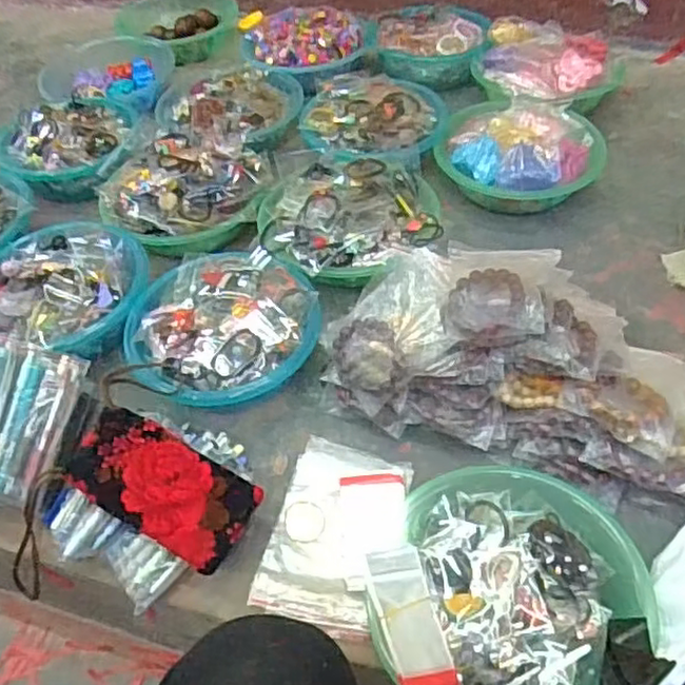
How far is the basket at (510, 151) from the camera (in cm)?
101.8
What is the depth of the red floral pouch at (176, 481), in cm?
67.2
